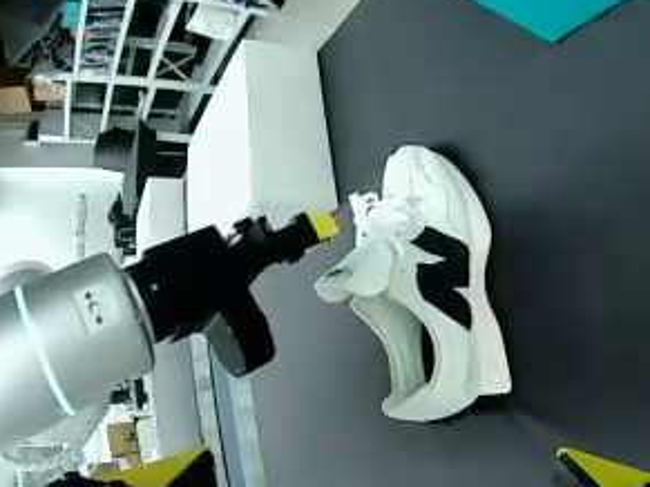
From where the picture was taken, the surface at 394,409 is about 0.413 meters away.
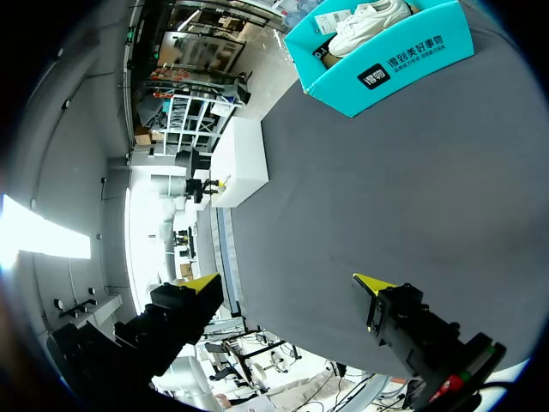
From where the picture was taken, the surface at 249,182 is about 0.668 meters away.
